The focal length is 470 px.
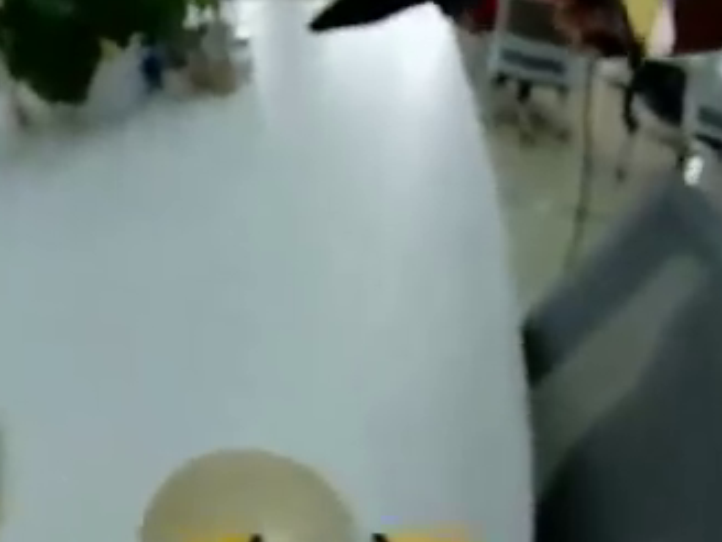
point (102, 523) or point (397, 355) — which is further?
point (397, 355)

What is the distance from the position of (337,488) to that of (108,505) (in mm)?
132

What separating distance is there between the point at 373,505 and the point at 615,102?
4110mm

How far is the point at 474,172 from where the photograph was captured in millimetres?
510

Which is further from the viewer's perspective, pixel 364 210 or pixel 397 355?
pixel 364 210

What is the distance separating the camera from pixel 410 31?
3.663 feet

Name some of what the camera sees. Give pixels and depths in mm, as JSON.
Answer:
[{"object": "worktop", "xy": [214, 256], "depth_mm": 379}, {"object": "potted plant", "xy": [82, 16], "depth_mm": 487}]

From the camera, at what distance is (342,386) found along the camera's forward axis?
28.7cm

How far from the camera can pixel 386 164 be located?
0.511 metres

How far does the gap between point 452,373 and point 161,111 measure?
59.1 cm

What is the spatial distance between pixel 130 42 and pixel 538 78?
2.177 metres

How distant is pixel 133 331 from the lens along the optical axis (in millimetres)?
311

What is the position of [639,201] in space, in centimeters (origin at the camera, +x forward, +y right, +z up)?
(29.3, 20.1, 5.6)

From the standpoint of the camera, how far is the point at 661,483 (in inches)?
7.68

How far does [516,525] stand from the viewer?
0.221 metres

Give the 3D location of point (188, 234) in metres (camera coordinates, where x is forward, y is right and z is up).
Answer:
(0.402, -0.154, 0.035)

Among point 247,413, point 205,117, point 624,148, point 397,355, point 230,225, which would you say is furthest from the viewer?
point 624,148

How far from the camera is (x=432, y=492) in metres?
0.236
